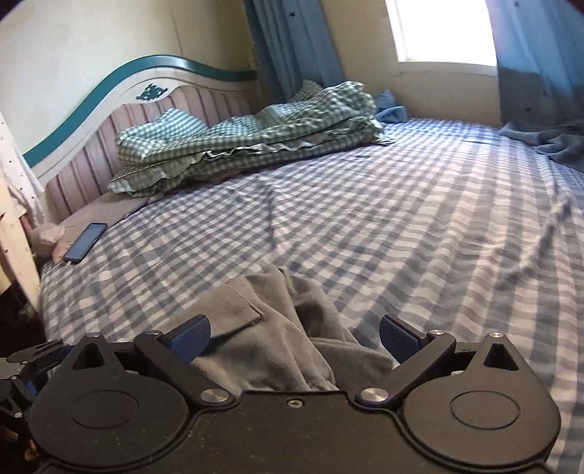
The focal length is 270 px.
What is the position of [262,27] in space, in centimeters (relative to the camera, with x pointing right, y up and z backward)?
(-18.2, 122.1, -110.0)

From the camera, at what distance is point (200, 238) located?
48.0 centimetres

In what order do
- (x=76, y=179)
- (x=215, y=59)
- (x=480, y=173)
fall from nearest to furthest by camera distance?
(x=480, y=173) < (x=76, y=179) < (x=215, y=59)

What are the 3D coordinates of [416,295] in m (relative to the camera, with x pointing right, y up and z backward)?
(0.129, -0.046, -0.271)

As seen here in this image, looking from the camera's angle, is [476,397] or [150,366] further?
[150,366]

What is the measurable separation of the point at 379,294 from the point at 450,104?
3.732 ft

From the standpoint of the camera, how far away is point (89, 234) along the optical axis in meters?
0.611

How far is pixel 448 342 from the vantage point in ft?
0.263

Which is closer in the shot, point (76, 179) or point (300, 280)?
point (300, 280)

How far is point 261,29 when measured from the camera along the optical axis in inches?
44.51

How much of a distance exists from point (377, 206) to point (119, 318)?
1.480ft

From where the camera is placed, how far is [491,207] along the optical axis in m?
0.375

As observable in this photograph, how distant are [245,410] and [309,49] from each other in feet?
4.894

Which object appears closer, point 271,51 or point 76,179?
point 76,179

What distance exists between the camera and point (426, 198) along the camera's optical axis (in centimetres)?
44.3

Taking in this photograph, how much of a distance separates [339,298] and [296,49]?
4.492ft

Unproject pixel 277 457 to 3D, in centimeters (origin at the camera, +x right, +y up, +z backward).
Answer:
(-0.3, -3.7, -3.9)

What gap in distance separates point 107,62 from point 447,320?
1472mm

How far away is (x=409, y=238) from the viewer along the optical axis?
0.356m

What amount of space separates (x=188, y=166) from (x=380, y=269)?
645 millimetres

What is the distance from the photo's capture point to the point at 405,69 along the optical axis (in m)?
0.981

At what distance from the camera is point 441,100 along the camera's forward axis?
96.3 centimetres

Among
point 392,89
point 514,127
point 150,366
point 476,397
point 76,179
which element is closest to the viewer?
point 476,397
